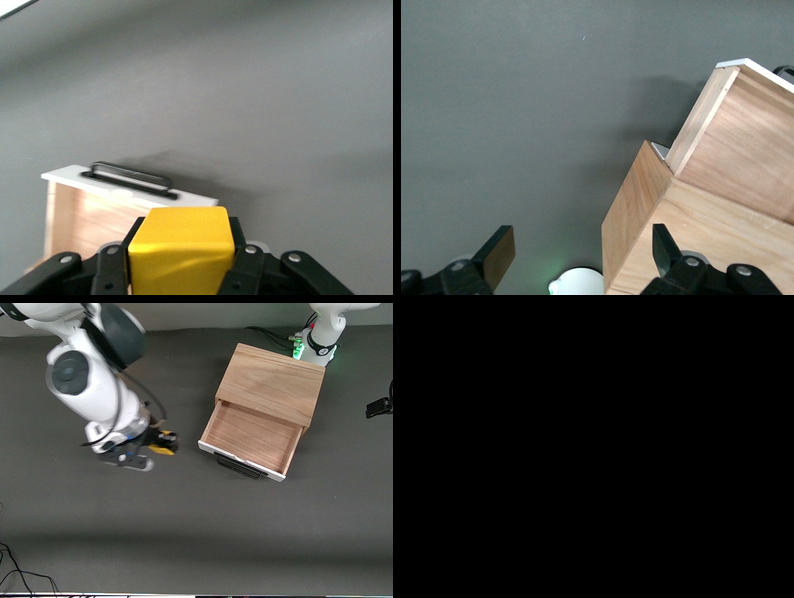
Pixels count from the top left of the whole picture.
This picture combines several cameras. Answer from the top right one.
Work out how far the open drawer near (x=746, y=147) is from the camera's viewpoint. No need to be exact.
44 cm or so.
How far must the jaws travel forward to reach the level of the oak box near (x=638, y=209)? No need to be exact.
26 cm or so.
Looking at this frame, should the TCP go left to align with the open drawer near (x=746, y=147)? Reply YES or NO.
NO
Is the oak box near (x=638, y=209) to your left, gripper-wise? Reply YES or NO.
NO
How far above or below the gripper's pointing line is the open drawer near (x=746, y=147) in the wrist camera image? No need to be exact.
Around 4 cm up, I think.
